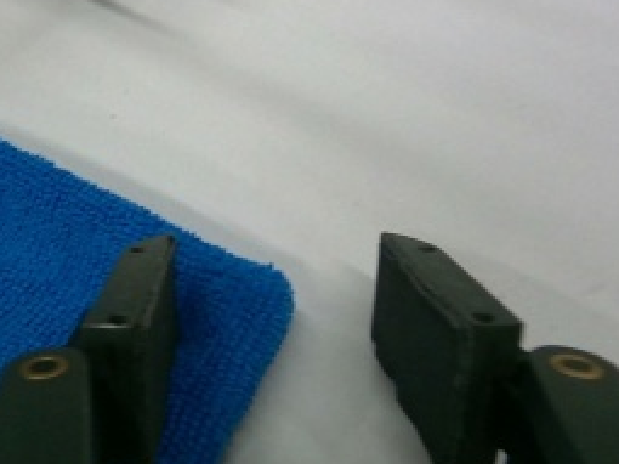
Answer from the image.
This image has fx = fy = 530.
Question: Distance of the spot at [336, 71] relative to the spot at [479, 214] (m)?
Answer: 0.057 m

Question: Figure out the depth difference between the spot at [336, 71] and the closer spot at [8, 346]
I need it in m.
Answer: 0.059 m

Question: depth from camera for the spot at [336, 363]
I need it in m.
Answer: 0.113 m

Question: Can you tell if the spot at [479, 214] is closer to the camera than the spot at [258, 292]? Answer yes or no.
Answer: No

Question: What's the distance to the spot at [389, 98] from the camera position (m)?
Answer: 0.146 m

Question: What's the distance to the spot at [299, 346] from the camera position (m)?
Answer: 0.115 m

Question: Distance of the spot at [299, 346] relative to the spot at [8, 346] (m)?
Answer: 0.059 m

